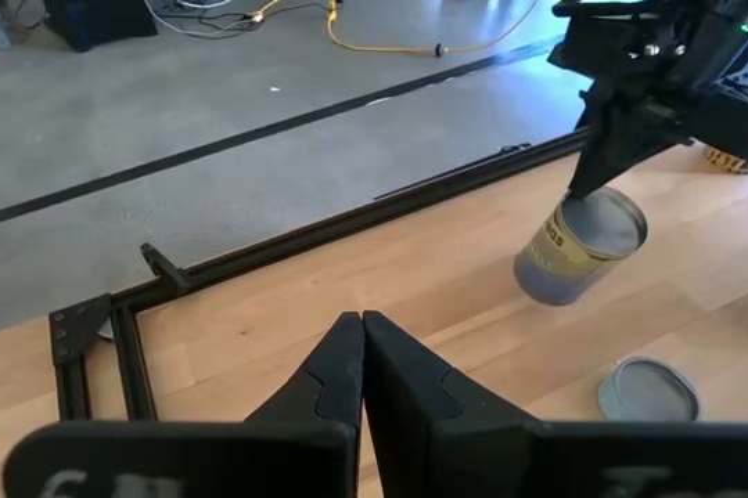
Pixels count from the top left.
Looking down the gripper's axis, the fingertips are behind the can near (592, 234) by 9.4 inches.
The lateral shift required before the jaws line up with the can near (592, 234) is 8.2 inches to the right.
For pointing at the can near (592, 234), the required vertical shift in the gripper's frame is down.
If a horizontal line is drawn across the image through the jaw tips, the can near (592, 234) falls above it.
